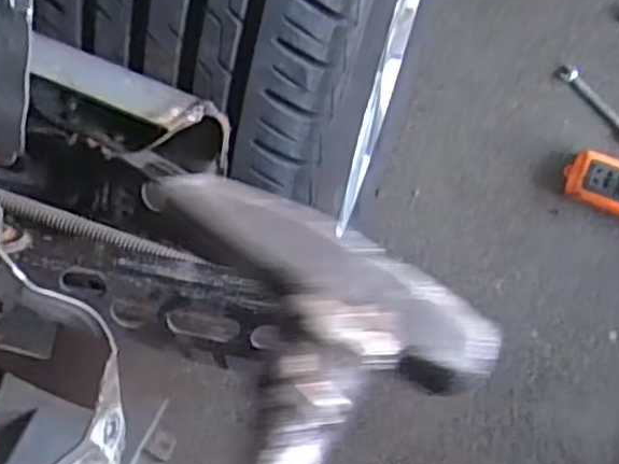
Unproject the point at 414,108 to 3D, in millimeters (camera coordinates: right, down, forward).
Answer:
(155, -179, 1050)

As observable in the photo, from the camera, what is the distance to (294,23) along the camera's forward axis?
15.73 inches

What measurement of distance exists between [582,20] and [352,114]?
2.444ft

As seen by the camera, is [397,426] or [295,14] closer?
[295,14]

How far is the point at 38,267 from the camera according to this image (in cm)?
33.0

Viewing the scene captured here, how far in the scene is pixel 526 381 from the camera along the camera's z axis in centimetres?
100.3

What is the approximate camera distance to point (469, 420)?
1001 millimetres

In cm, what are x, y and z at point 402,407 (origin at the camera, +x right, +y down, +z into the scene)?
(13.4, 25.4, 101.2)

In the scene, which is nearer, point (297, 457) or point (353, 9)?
point (297, 457)

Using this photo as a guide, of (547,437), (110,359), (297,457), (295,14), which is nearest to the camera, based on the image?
(297,457)

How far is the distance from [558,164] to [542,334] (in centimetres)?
25.1

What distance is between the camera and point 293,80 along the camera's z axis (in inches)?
16.13

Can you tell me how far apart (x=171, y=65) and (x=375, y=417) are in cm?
72.2

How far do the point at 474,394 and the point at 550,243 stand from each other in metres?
0.246

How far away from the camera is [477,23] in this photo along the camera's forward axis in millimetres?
1047

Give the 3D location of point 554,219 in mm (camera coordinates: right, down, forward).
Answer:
(359, -19, 1029)

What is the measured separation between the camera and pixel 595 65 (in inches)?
41.58

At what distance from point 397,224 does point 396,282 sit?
81.4cm

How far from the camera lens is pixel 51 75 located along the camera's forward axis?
404mm

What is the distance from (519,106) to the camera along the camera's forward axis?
3.438ft

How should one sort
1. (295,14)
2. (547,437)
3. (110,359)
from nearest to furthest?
1. (110,359)
2. (295,14)
3. (547,437)

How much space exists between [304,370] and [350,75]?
0.255 meters

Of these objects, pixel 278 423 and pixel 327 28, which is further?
pixel 327 28
